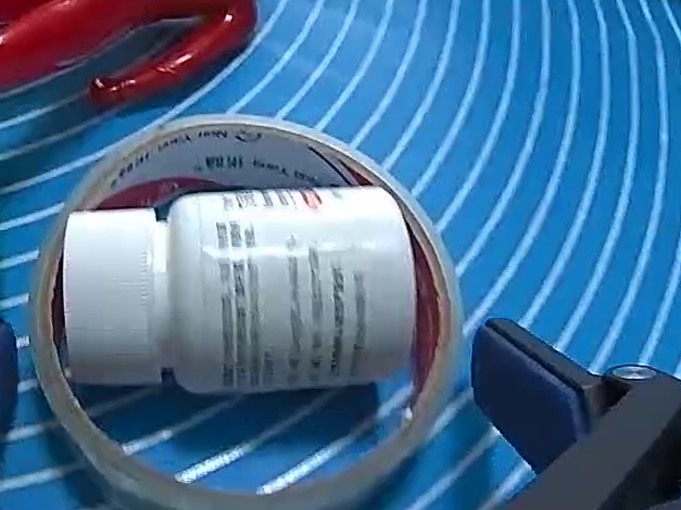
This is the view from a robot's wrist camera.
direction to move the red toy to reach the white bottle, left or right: right
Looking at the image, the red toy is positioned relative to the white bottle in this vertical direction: up.
